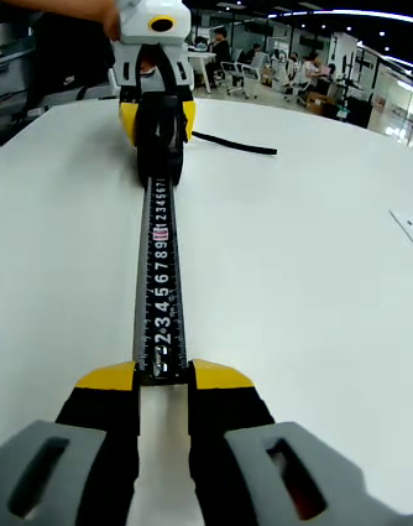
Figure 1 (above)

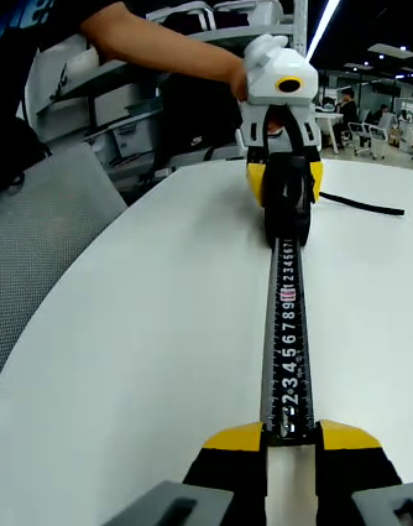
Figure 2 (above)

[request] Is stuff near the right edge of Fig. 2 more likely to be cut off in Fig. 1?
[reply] no
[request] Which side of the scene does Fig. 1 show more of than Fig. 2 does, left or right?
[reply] right
